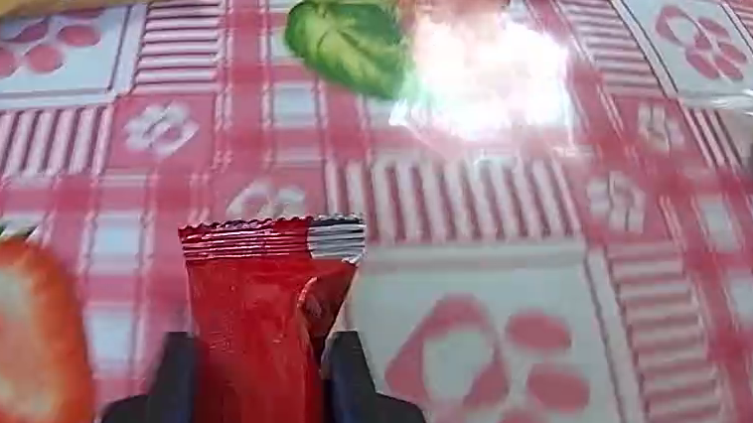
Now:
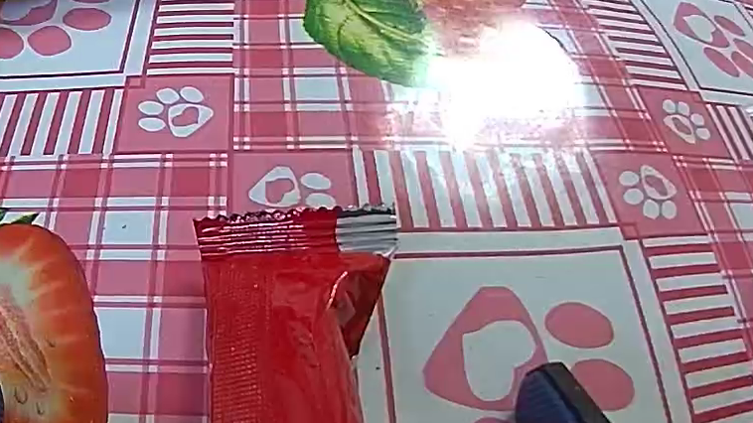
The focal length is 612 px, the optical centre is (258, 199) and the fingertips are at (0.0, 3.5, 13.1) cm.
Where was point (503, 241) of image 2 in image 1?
[467, 250]
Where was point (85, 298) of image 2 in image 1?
[76, 307]
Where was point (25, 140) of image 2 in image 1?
[21, 157]
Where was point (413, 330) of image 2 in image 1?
[378, 333]
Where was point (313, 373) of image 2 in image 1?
[283, 371]
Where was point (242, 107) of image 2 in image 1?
[224, 123]
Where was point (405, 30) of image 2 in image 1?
[383, 42]
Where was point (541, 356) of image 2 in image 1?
[499, 360]
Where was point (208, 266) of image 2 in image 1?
[189, 272]
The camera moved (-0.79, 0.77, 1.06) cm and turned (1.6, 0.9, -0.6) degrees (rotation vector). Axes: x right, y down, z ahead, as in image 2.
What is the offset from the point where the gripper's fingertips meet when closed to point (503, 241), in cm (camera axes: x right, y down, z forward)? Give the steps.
In image 1: (467, 250)
Lens distortion: too large to triangulate
Depth by eye: about 13.4 cm
Right of the camera: about 5.7 cm
Down from the camera: about 1.0 cm
From the fingertips = (right, down, depth) - fingertips = (5.7, 1.0, 13.4) - (0.0, 3.5, 13.1) = (5.7, -2.5, 0.3) cm
Would the fingertips close on that exact spot? no
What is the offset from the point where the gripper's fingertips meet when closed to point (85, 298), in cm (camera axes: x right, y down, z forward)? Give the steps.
In image 1: (76, 307)
Lens distortion: small
With the camera's turn undone = (76, 307) rotated by (-1.6, -0.9, 0.6) degrees = (63, 323)
Disparity in y = 323 - 298 = 25 px
Pixels from centre = 323 - 199 = 124 px
Depth = (focal length * move down - pixels from centre * move ahead) / disparity = (612 * 0.77 - 124 * 1.06) / 25 = (471.24 - 131.44) / 25 = 339.8 / 25 = 13.6 cm
Right of the camera: about -4.0 cm
Down from the camera: about 2.3 cm
From the fingertips = (right, down, depth) - fingertips = (-4.0, 2.3, 13.6) - (0.0, 3.5, 13.1) = (-4.0, -1.2, 0.5) cm
Would the fingertips close on that exact spot? maybe
